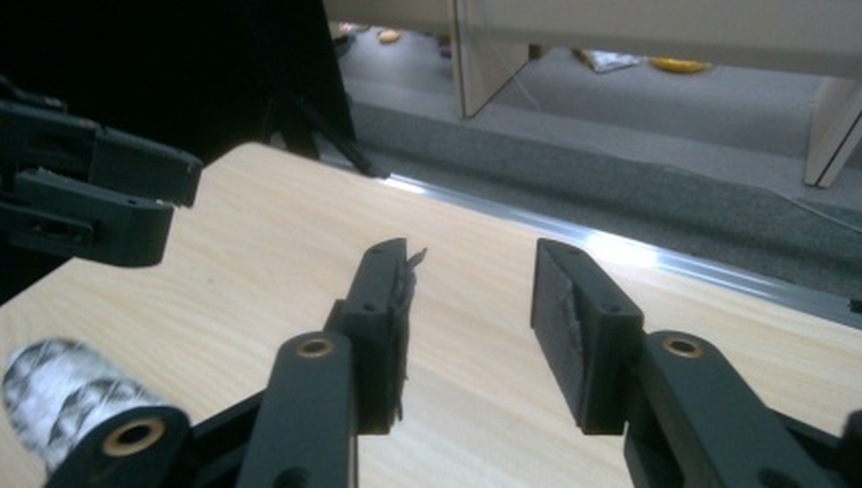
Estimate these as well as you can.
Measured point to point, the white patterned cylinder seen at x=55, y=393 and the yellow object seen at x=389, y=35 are 263.6 cm apart.
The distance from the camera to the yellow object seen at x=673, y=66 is 186.1 cm.
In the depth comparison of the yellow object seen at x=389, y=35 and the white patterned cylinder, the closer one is the white patterned cylinder.
